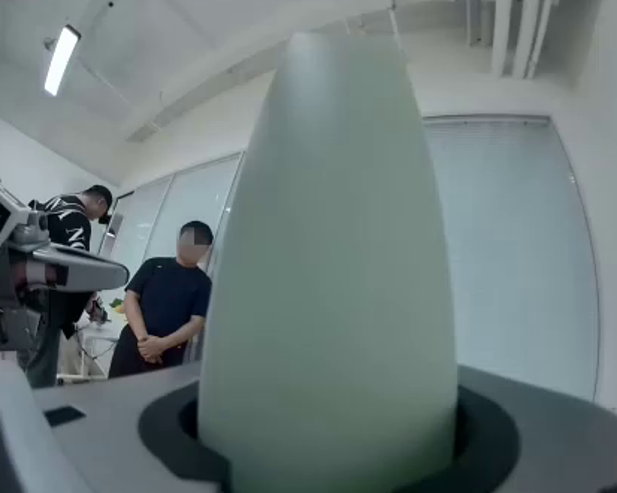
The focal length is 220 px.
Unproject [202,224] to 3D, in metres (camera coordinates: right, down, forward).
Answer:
(-0.638, -0.127, 1.295)

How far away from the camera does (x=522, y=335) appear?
641mm

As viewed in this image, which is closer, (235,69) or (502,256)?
(502,256)

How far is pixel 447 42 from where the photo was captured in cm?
122.8

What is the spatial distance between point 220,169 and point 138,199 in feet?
5.277

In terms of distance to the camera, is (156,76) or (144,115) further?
(144,115)

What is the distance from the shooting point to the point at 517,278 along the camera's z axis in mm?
710

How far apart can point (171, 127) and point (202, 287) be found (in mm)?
2944

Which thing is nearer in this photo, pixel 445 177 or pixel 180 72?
pixel 445 177

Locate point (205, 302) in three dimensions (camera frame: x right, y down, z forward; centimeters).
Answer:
(-58.1, 31.5, 120.7)

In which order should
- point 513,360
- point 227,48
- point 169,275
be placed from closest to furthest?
point 513,360, point 169,275, point 227,48

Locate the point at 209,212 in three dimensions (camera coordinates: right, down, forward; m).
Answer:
(-0.764, -0.256, 1.673)

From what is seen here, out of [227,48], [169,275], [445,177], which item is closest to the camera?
[445,177]

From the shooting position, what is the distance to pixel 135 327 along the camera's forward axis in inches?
37.17

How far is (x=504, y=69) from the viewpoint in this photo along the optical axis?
92.9cm

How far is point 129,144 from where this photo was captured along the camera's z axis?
10.997 ft

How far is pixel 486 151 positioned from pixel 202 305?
1.744m

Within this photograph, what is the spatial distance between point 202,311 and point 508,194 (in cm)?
167.9

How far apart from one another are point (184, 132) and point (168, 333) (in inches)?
100.48

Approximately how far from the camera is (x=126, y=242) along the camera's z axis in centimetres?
230.6

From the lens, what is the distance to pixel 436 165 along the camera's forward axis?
1.025 metres

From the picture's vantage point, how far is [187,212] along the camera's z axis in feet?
5.985

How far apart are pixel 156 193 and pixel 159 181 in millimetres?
177
